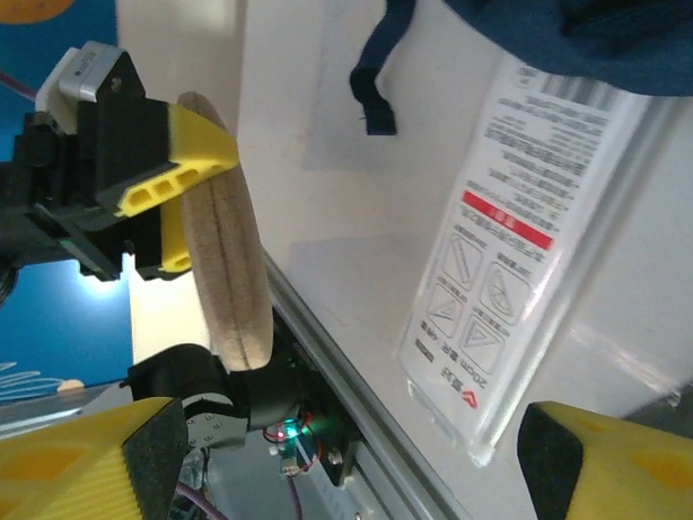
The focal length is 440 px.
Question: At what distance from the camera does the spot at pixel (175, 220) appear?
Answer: That's 0.276 metres.

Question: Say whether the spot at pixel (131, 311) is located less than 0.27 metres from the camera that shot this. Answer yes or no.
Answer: No.

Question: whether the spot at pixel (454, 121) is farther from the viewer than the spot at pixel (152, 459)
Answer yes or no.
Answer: Yes.

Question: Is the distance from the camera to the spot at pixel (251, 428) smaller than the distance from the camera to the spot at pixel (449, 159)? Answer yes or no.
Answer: No.

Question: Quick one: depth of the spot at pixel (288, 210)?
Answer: Roughly 0.443 metres from the viewpoint.

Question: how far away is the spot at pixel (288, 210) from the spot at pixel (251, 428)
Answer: They're about 0.207 metres apart.

